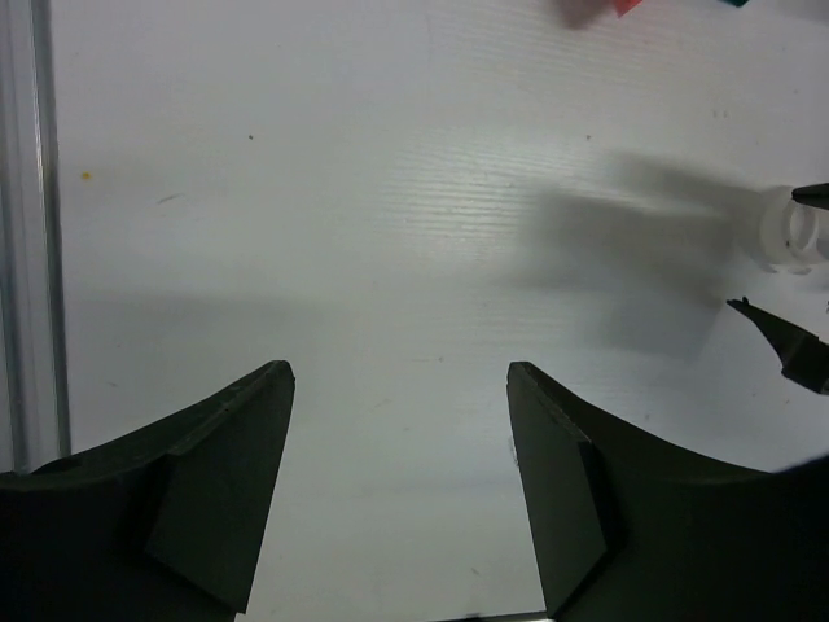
**Reading the image from its left edge, does the rail at pixel column 26, row 233 come later than the roll at pixel column 790, row 233?
A. no
B. yes**
A

**Should a gripper that must stay clear of the rail at pixel column 26, row 233 avoid moving right from the roll at pixel column 790, row 233, as seen by the camera?
A. yes
B. no**
B

